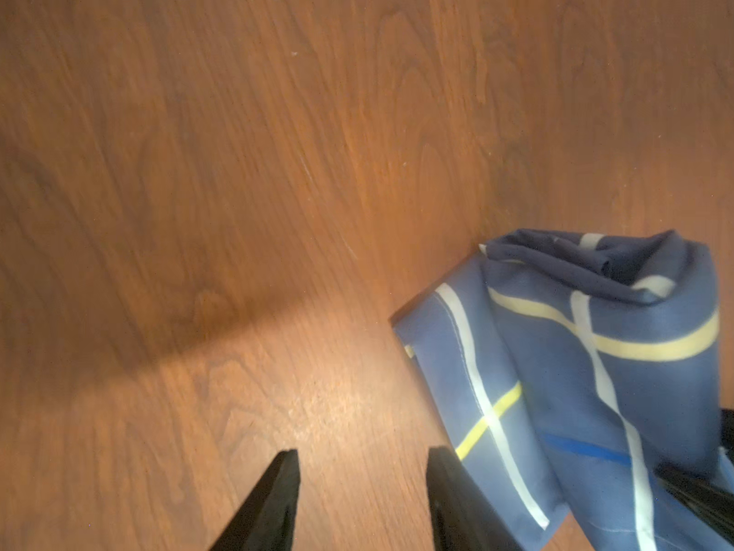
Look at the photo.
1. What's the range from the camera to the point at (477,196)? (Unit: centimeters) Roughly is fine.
19
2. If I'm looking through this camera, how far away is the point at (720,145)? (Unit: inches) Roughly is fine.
11
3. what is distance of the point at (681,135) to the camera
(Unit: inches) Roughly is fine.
10
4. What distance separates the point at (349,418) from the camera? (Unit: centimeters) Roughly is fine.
17
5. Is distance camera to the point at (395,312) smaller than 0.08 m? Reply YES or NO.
NO.
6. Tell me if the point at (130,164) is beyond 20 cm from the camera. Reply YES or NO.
NO.
